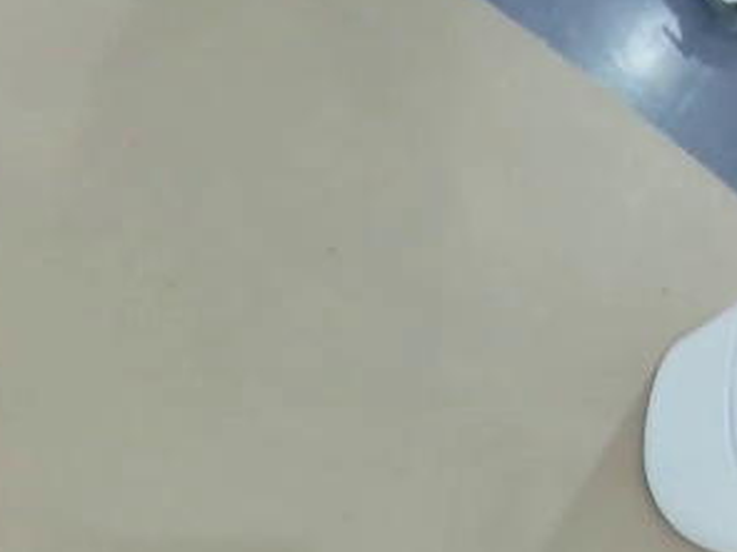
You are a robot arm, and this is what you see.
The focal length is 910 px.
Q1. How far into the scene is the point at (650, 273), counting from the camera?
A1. ~52.6 centimetres

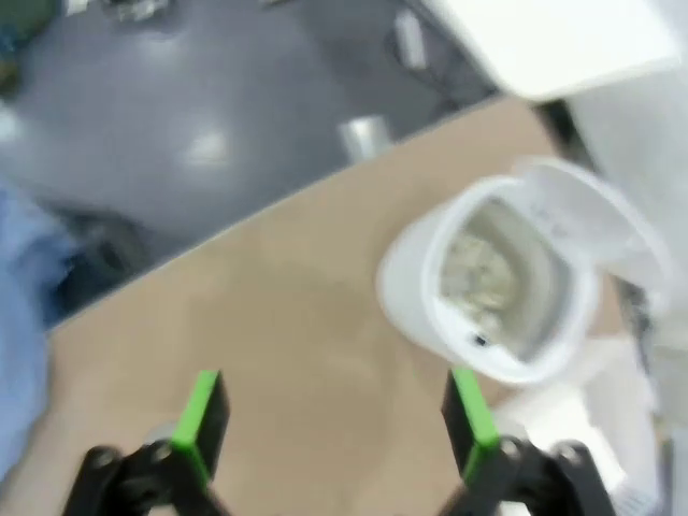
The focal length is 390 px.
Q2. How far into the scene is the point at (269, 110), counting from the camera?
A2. ~127.2 centimetres

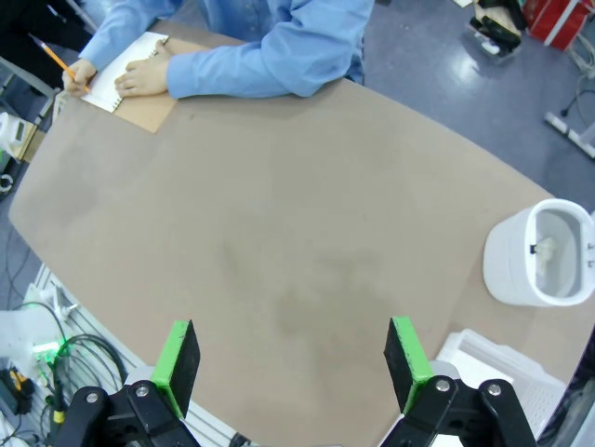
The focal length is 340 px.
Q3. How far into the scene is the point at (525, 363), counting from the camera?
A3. ~36.7 centimetres

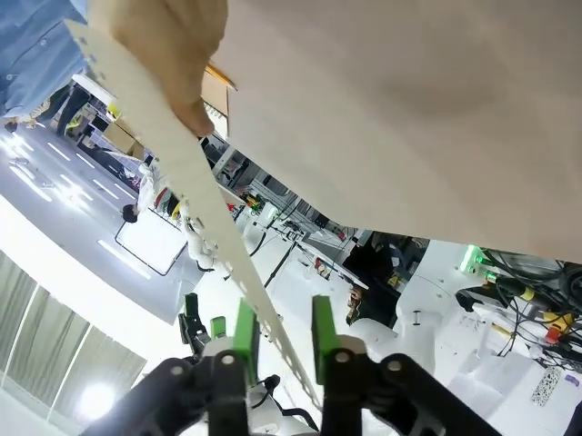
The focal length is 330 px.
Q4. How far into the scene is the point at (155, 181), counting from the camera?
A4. ~362.6 centimetres

